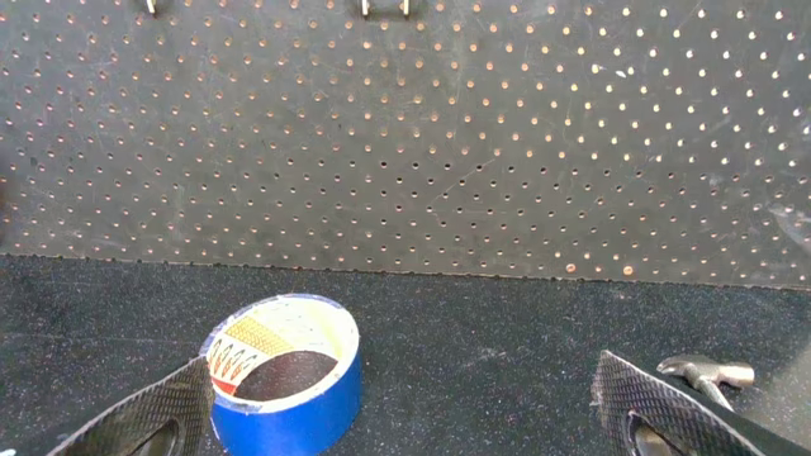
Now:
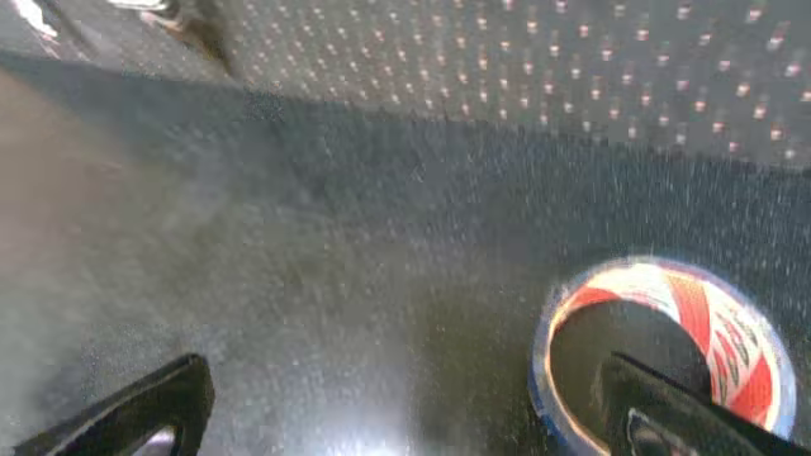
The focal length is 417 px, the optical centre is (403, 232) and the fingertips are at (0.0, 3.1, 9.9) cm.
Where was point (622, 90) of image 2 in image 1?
[297, 229]
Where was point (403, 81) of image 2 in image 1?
[156, 235]
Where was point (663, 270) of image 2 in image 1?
[298, 298]
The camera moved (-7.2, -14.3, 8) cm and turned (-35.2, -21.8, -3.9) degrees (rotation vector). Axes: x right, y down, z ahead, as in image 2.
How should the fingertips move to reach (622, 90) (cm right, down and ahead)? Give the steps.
In image 1: (297, 229)
Lens distortion: small
With the camera's turn undone = (297, 229) rotated by (35.2, 21.8, 3.9) degrees = (469, -69)
Parallax in y = -69 - 90 = -159 px
Pixels from centre = -69 - 232 = -301 px
Depth = (focal length * move down - pixels from centre * move ahead) / parallax = (417 * (-14.3) - (-301) * 8) / (-159) = (-5963.1 - (-2408)) / (-159) = -3555.1 / (-159) = 22.4 cm
Right of the camera ~ 12.0 cm
Down from the camera ~ -7.7 cm
From the fingertips = (right, down, depth) - fingertips = (12.0, -7.7, 22.4) - (0.0, 3.1, 9.9) = (12.0, -10.8, 12.5) cm
Between the fingers? no
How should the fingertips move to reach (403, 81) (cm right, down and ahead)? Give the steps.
In image 1: (156, 235)
Lens distortion: small
With the camera's turn undone = (156, 235) rotated by (35.2, 21.8, 3.9) degrees = (323, -52)
Parallax in y = -52 - 81 = -133 px
Pixels from centre = -52 - 232 = -284 px
Depth = (focal length * move down - pixels from centre * move ahead) / parallax = (417 * (-14.3) - (-284) * 8) / (-133) = (-5963.1 - (-2272)) / (-133) = -3691.1 / (-133) = 27.8 cm
Right of the camera = (x - centre x) * depth / focal length = (403 - 403) * 27.8 / 417 = 0.0 cm
Down from the camera = (y - centre y) * depth / focal length = (81 - 232) * 27.8 / 417 = -10.1 cm
From the fingertips = (right, down, depth) - fingertips = (0.0, -10.1, 27.8) - (0.0, 3.1, 9.9) = (0.0, -13.2, 17.9) cm
Between the fingers? no
